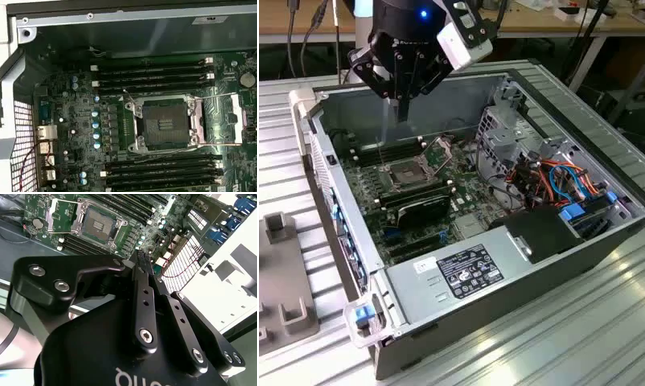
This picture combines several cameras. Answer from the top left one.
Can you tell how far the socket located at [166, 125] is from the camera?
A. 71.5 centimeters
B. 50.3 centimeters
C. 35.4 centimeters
C. 35.4 centimeters
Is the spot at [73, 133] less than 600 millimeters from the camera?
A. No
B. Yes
B. Yes
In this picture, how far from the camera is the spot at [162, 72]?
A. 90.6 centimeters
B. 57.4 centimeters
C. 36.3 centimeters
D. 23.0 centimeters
C. 36.3 centimeters
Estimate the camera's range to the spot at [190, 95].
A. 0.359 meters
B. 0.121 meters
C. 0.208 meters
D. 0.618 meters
A. 0.359 meters
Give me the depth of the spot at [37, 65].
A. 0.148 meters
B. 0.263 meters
B. 0.263 meters
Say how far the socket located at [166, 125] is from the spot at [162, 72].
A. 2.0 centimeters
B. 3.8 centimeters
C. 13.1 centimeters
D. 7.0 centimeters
D. 7.0 centimeters
